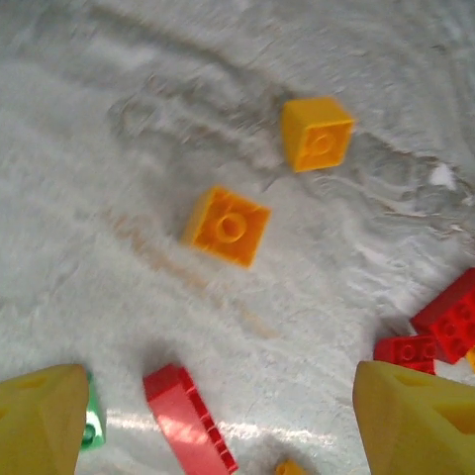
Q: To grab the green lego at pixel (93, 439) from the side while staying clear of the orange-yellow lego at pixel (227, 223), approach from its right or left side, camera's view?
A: left
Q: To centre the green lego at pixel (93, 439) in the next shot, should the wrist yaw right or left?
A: left
